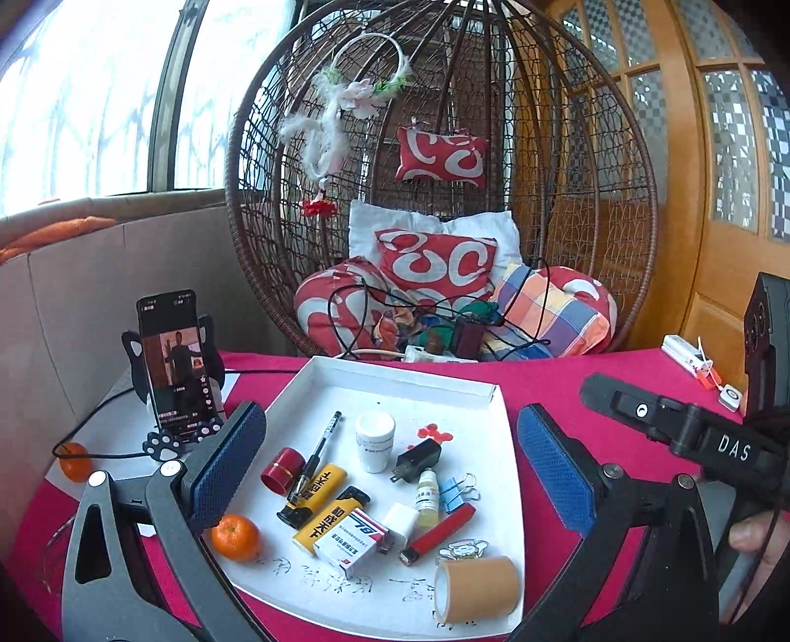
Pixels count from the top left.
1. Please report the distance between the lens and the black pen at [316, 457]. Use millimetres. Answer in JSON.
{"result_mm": 270}
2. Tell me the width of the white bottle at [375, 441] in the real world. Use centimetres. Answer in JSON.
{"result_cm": 3.3}
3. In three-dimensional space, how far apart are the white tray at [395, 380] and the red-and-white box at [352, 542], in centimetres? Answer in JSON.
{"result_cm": 23.1}
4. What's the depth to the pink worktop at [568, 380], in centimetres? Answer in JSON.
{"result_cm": 43.9}
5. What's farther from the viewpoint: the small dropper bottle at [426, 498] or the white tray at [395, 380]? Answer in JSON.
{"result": "white tray"}
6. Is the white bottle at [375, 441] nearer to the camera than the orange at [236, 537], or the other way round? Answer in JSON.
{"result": "orange"}
